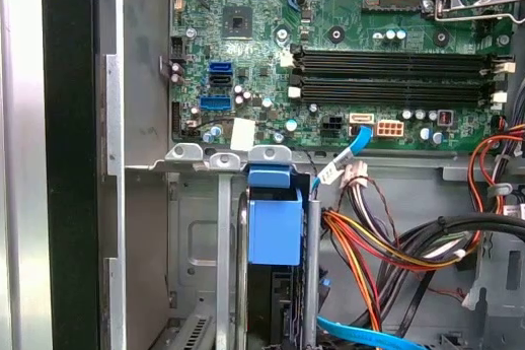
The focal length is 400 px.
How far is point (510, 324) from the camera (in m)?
0.276
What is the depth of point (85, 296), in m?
0.150
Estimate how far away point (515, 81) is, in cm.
29.1
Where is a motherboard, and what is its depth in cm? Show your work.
Pixel: (314, 56)
Edges: (169, 57), (512, 62)
Span in pixels = √((512 − 169)² + (62 − 57)²) = 343 px
Actual span ≈ 23.4 cm
Depth = focal length × actual span ÷ span in pixels = 400 × 23.4 ÷ 343 = 27.3 cm
